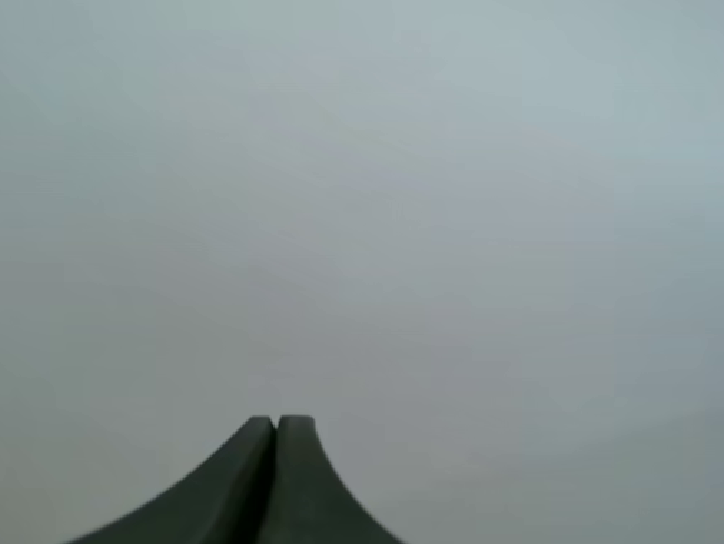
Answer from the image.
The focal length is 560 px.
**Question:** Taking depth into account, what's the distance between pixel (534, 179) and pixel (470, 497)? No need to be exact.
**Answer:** 8 in

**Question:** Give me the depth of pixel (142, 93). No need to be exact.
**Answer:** 13 in

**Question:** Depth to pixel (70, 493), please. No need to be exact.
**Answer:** 14 in

